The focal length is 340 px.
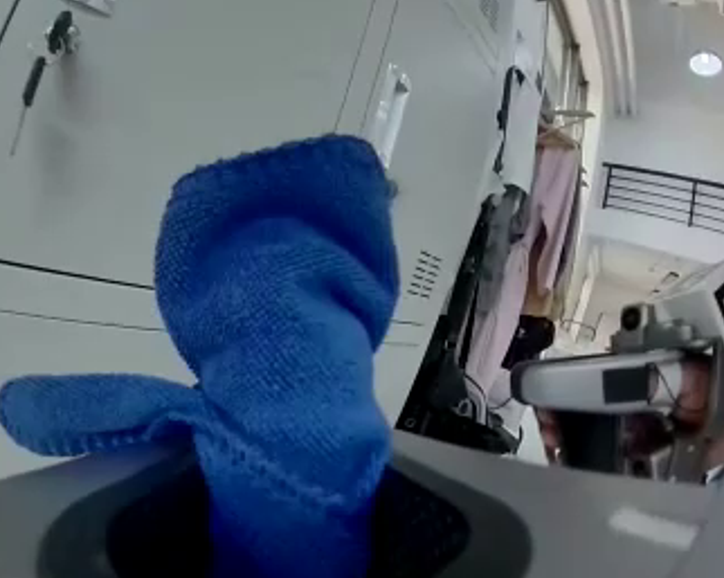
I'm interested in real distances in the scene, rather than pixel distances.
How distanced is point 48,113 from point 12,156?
33 mm

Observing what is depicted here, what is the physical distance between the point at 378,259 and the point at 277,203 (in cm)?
3.1

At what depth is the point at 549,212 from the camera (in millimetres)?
1405

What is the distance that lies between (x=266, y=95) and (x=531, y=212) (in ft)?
4.576

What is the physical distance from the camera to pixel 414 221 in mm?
449

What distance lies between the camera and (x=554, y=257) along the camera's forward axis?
1356 mm

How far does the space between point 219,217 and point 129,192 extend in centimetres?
15.6

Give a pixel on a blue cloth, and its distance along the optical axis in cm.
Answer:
(282, 322), 7.7 cm

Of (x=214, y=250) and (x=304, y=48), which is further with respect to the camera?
(x=304, y=48)

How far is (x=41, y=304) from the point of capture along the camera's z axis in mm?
155

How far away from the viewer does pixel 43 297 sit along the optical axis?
15.5cm

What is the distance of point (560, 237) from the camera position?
4.409 feet

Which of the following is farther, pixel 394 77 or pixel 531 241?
pixel 531 241

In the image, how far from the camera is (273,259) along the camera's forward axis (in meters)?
0.079

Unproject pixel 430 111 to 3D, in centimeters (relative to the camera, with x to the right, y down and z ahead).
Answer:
(9.4, -21.7, 40.1)

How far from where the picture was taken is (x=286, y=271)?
3.13 inches

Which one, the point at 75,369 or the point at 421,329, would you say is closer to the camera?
the point at 75,369

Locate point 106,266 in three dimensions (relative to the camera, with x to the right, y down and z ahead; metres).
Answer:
(-0.166, -0.012, 0.182)
